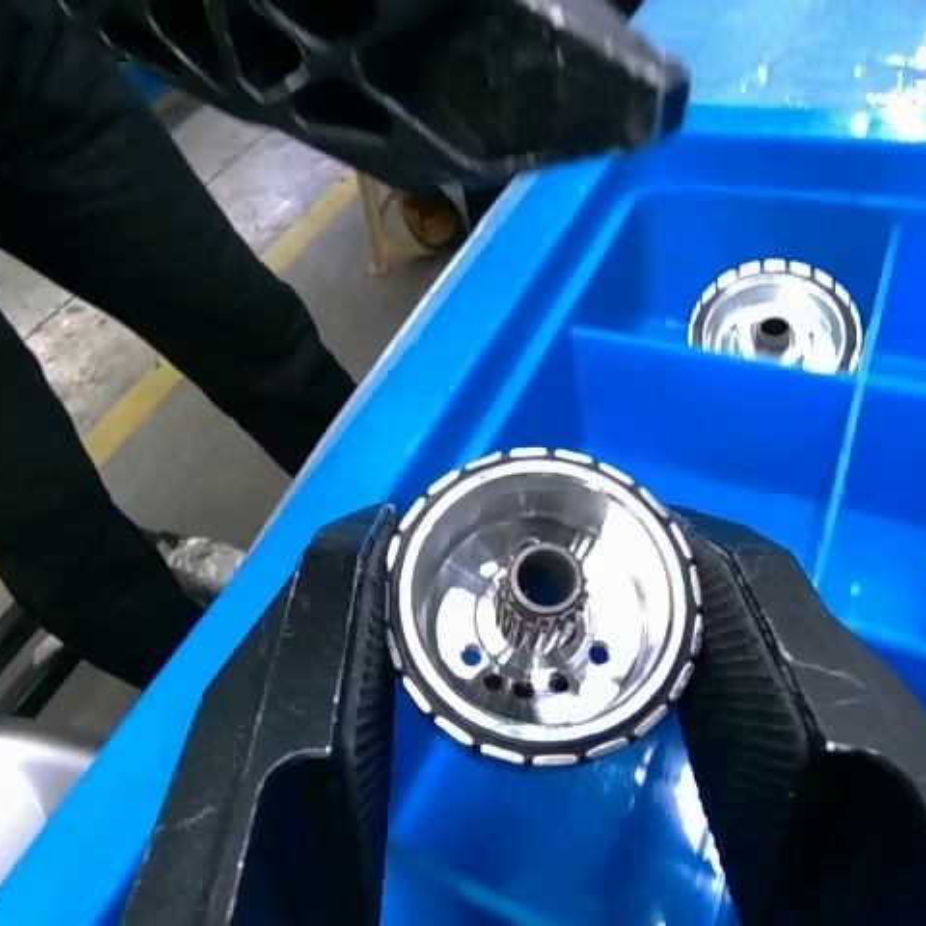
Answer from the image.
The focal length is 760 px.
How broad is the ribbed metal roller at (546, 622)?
approx. 3.3 centimeters

